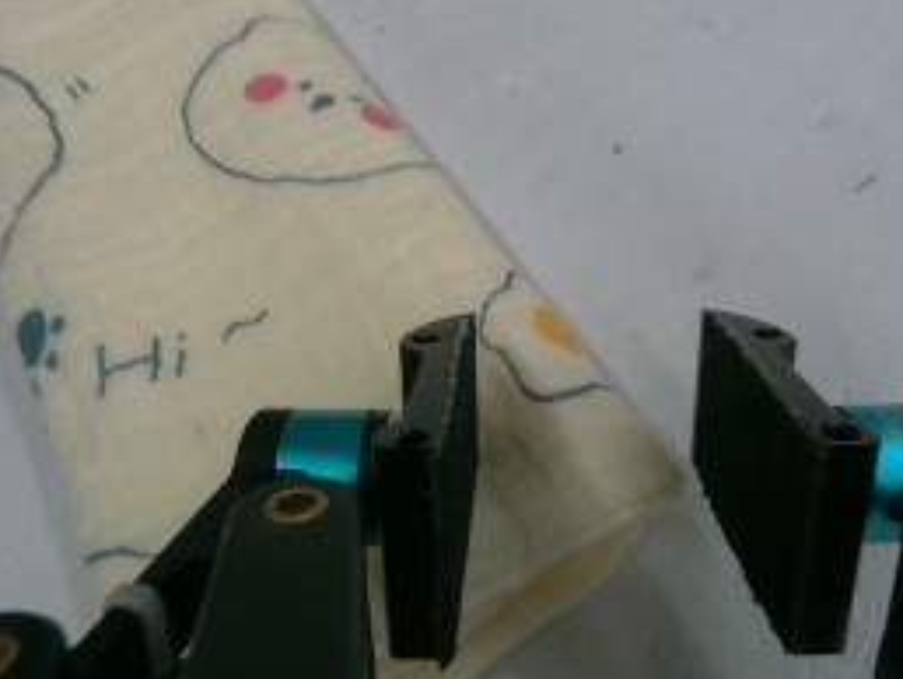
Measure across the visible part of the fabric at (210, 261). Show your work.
True span ≈ 8.2 cm
Opposite edges: (36, 396), (398, 116)
Span in the image = √((398 - 36)² + (396 - 116)²) = 458 px
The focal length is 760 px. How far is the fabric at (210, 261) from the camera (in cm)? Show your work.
Distance = focal length · true span / span in the image = 760 · 8.2 / 458 = 13.6 cm
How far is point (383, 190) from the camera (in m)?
0.135
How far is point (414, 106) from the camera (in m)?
0.160
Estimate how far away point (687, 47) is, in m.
0.151
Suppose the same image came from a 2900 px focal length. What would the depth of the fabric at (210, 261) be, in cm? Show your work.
Distance = focal length · true span / span in the image = 2900 · 8.2 / 458 = 51.9 cm
